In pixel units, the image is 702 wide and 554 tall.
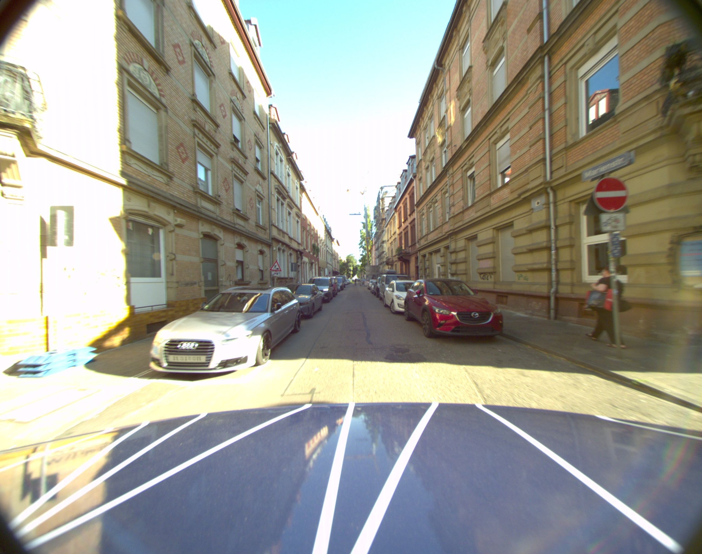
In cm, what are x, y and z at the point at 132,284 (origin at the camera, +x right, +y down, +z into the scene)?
(-591, 13, 661)

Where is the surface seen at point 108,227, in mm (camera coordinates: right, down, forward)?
(-5716, -1228, 5775)

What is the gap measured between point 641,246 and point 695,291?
4.00 feet

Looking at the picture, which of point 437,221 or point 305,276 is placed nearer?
point 437,221

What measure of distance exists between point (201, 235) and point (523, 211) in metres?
11.9

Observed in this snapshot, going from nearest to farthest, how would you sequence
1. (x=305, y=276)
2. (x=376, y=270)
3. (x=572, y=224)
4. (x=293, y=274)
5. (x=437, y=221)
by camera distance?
1. (x=572, y=224)
2. (x=437, y=221)
3. (x=293, y=274)
4. (x=305, y=276)
5. (x=376, y=270)

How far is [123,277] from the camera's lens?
240 inches

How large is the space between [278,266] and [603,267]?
15241 millimetres

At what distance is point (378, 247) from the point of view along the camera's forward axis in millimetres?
59903

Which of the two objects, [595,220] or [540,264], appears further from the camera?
[540,264]

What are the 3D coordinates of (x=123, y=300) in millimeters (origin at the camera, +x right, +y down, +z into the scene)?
(-5621, 521, 6066)

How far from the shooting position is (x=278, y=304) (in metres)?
6.48

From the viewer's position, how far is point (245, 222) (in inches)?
511

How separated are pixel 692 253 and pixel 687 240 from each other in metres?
0.25

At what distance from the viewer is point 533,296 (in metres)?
8.12

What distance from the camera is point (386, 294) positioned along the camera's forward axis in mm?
12530

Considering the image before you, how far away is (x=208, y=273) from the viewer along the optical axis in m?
9.92

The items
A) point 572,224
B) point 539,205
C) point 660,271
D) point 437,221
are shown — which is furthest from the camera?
point 437,221

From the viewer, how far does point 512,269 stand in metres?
9.69

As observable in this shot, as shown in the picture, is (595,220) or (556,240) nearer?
(595,220)

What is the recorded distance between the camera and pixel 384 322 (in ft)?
29.8

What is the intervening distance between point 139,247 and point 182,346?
5.32m

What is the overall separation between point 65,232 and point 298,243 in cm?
2130
